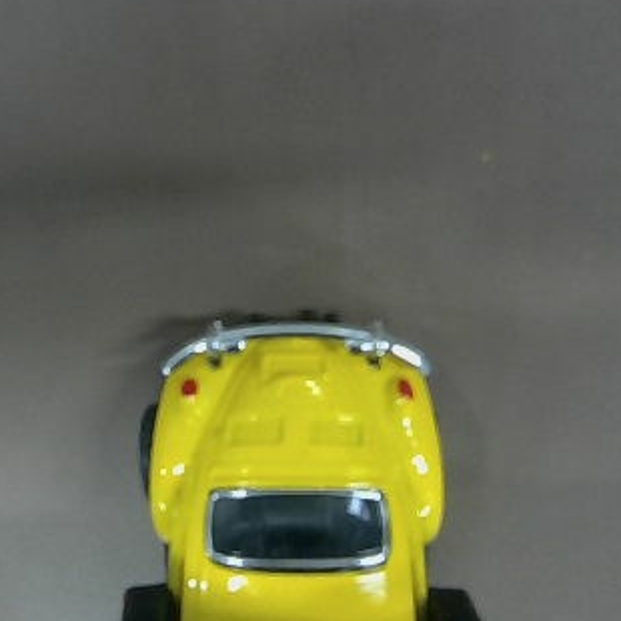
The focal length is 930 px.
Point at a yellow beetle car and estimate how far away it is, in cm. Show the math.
Position in the image: (289, 443)
Edges: (169, 554), (425, 554)
Size in the image = 425 - 169 = 256 px
True size: about 3.8 cm
Depth = focal length * true size / size in the image = 930 * 3.8 / 256 = 13.8 cm
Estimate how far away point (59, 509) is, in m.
0.178
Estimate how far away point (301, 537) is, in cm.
13.4
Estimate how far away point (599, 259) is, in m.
0.147
